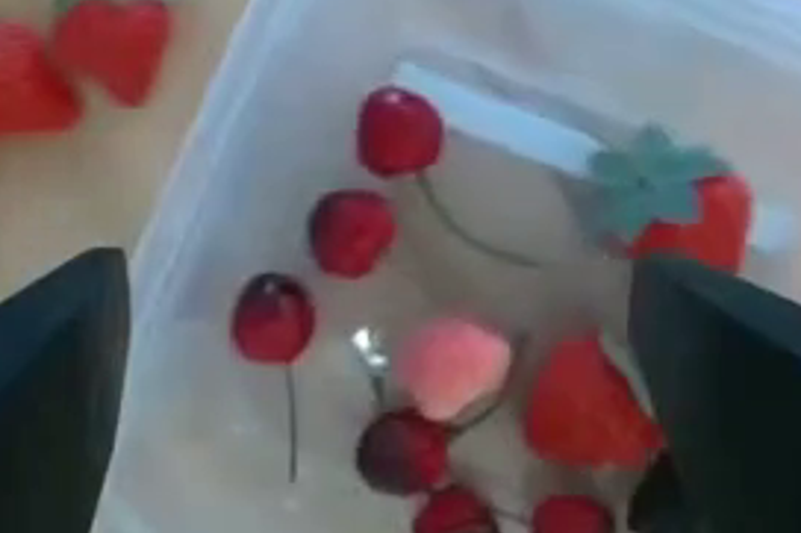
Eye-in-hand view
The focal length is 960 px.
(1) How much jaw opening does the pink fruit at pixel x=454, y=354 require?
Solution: 28 mm
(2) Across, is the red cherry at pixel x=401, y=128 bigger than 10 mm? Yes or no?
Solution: yes
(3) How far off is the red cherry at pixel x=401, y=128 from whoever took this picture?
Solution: 253 mm
